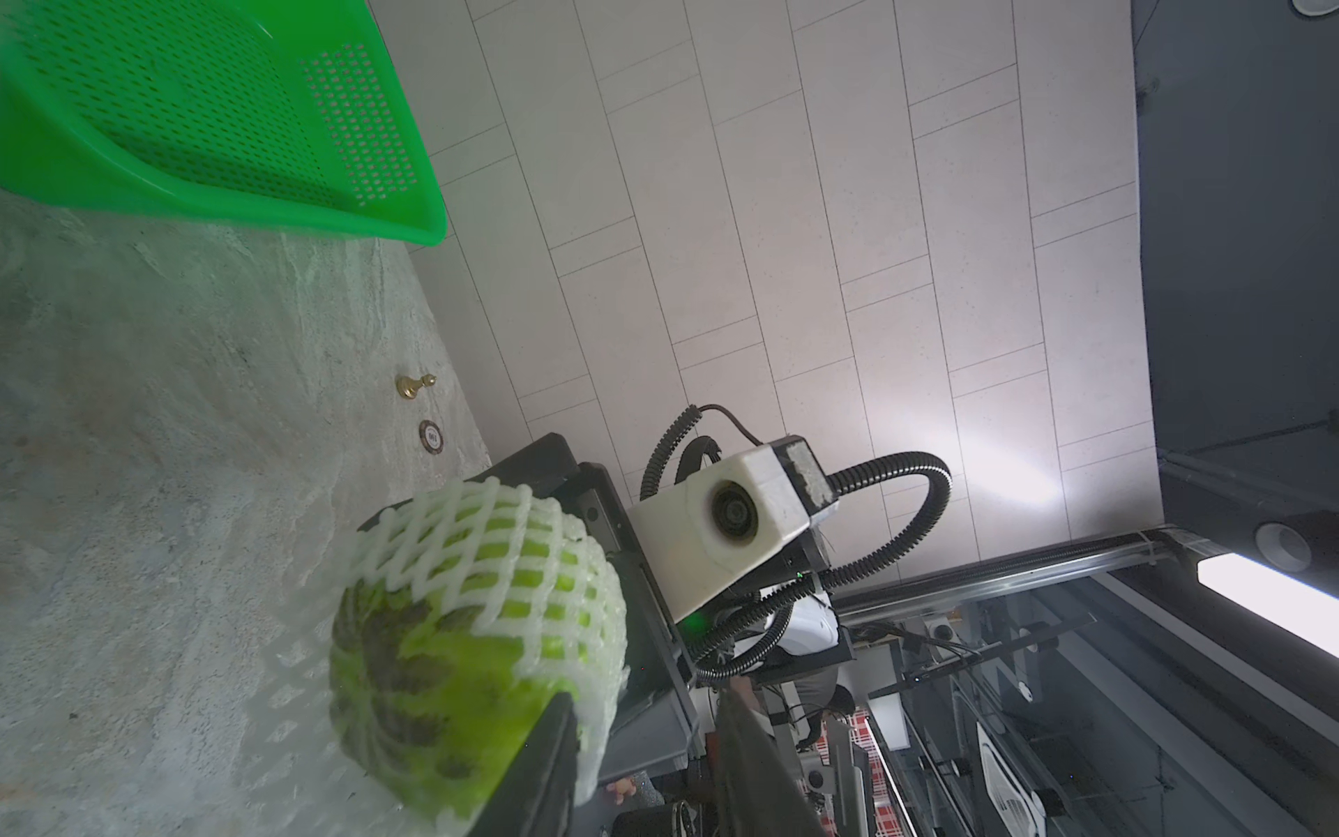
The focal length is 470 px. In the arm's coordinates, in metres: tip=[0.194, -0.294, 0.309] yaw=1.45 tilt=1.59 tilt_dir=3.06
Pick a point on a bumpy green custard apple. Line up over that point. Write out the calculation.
Bumpy green custard apple: pixel (420, 674)
Spot straight below the gripper: (501, 746)
Gap right in the image ≈ -0.017 m
Gap up in the image ≈ 0.008 m
Image right, in the arm's axes = (cos(yaw), sin(yaw)) = (cos(1.45), sin(1.45)) = (0.121, 0.993)
Image up, in the arm's axes = (-sin(yaw), cos(yaw)) = (-0.993, 0.121)
Move = gap right · image right + gap up · image up = -0.017 · (0.121, 0.993) + 0.008 · (-0.993, 0.121) = (-0.010, -0.016) m
Target = tip + move = (0.194, -0.294) + (-0.010, -0.016) = (0.184, -0.310) m
Distance to move = √((-0.010)² + (-0.016)²) = 0.019 m
Lined up before the move (within 0.02 m)? 0.019 < 0.02, so yes
